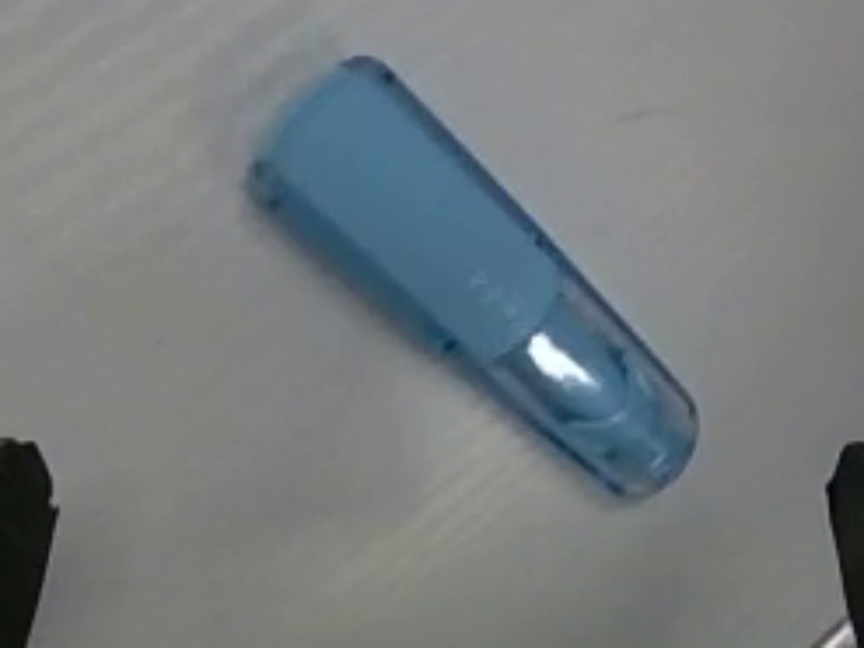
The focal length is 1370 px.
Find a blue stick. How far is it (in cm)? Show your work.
Position in the image: (473, 327)
Opposite edges: (288, 103), (669, 484)
Size in the image = sqrt((669 - 288)^2 + (484 - 103)^2) = 539 px
Real size: about 8.8 cm
Depth = focal length * real size / size in the image = 1370 * 8.8 / 539 = 22.4 cm
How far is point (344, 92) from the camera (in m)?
0.205
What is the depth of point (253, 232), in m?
0.211
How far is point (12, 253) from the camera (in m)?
0.200
